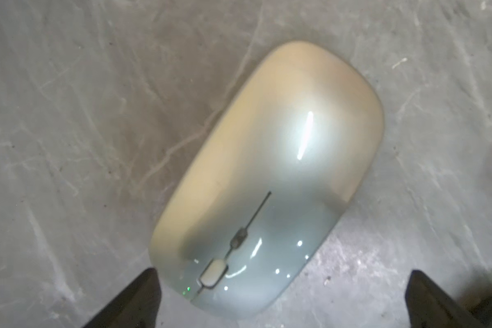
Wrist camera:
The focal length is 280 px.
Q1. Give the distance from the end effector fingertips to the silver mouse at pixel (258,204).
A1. approximately 27 mm

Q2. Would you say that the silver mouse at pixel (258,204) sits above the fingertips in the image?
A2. yes

